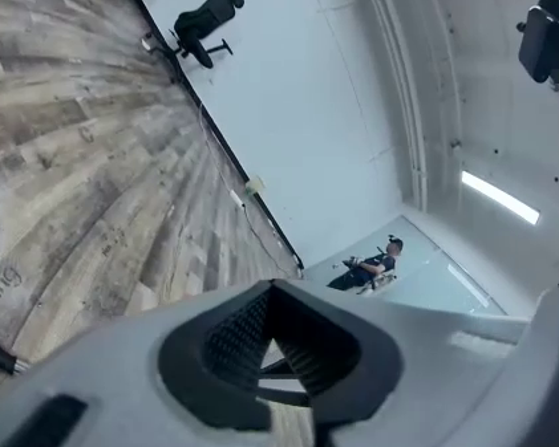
The estimated depth of point (x=341, y=98) from the camera is 2.6 metres.
The nearer to the camera, of point (x=369, y=185) and point (x=414, y=53), is point (x=414, y=53).
Along the camera's viewing axis, point (x=274, y=155) is 2.9 metres out.
